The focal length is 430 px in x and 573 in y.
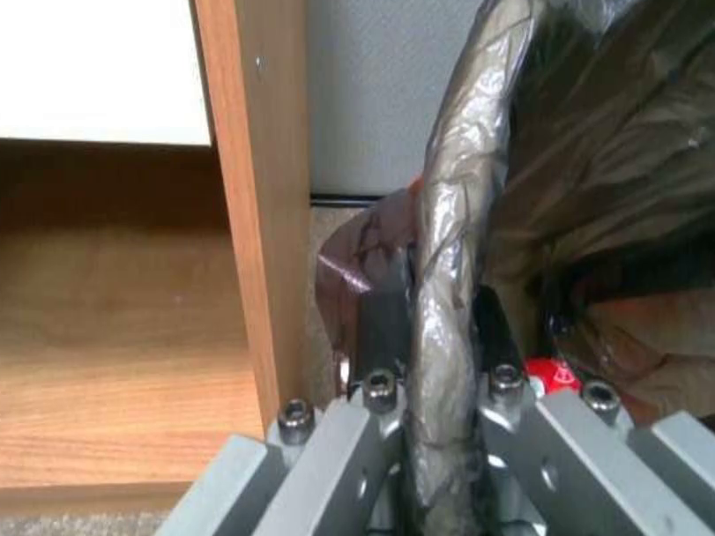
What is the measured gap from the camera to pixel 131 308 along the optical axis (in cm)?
38.2

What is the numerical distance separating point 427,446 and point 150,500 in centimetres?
31.4

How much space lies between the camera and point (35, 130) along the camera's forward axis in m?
0.16

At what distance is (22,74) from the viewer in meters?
0.15

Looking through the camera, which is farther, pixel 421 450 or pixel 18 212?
pixel 18 212

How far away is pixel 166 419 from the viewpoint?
328 millimetres

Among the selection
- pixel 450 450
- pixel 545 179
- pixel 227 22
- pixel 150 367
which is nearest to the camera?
pixel 450 450

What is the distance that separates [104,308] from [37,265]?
0.261ft

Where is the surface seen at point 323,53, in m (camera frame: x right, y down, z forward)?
(-0.033, -0.162, 0.441)

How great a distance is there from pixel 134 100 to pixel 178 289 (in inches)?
10.45

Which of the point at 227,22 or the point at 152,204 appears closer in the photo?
the point at 227,22

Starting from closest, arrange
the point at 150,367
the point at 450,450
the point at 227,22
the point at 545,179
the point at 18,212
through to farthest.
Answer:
1. the point at 450,450
2. the point at 227,22
3. the point at 545,179
4. the point at 150,367
5. the point at 18,212

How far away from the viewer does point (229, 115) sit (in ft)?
0.50

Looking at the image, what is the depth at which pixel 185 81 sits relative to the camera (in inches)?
5.83

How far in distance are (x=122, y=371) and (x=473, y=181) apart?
0.33 meters

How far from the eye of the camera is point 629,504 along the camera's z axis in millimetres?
67

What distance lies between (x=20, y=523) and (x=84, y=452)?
0.09 metres

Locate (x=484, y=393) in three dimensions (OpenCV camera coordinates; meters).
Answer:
(0.030, 0.022, 0.101)

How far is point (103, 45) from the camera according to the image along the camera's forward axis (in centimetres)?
14.2

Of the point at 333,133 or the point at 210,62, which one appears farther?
the point at 333,133

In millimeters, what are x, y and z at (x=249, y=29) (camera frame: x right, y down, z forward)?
(-38, -63, 156)

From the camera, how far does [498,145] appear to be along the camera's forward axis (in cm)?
10.1

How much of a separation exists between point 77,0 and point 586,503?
0.546 ft
